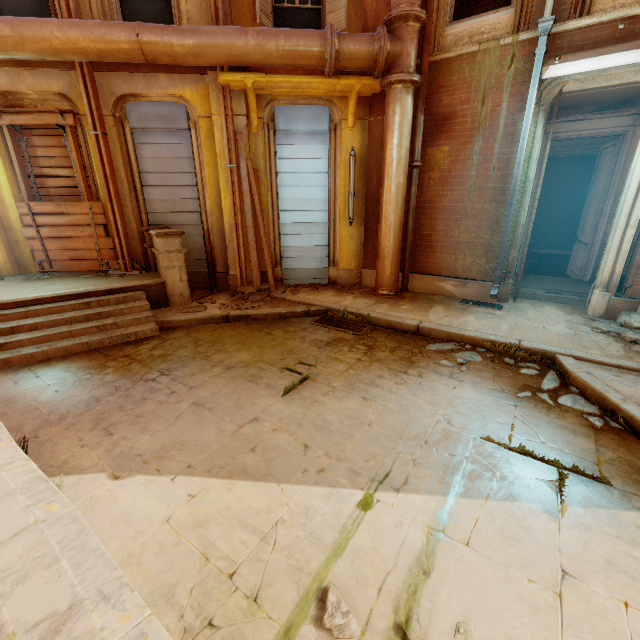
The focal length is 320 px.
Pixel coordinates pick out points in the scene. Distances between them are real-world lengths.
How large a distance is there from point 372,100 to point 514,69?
2583 millimetres

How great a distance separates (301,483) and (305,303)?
4.45 meters

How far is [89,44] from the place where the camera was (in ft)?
16.9

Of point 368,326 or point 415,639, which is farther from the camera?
point 368,326

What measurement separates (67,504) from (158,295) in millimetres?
5926

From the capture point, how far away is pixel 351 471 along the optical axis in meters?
2.80

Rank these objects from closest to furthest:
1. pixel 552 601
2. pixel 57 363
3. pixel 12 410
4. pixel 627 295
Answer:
pixel 552 601 < pixel 12 410 < pixel 57 363 < pixel 627 295

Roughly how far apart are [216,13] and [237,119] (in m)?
1.67

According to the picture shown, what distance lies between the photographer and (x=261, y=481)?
270 cm

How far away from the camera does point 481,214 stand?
6.25 meters

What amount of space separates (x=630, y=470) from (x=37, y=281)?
9576mm

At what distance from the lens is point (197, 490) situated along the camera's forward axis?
2623 mm

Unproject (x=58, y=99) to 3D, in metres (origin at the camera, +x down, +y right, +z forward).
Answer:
(-4.38, -5.19, 6.35)

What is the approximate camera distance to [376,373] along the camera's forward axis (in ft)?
14.3

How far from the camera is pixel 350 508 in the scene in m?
2.46

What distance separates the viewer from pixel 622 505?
8.11 ft

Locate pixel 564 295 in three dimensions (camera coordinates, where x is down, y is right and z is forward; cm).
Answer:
(-52, 521, 682)

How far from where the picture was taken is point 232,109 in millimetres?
6355

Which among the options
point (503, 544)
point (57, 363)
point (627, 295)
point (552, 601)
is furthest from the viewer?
point (627, 295)

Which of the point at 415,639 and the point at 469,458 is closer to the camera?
the point at 415,639

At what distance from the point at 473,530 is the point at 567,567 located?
0.55m

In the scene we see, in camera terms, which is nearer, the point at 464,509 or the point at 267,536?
the point at 267,536

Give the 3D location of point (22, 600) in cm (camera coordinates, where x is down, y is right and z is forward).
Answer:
(80, -85, 91)
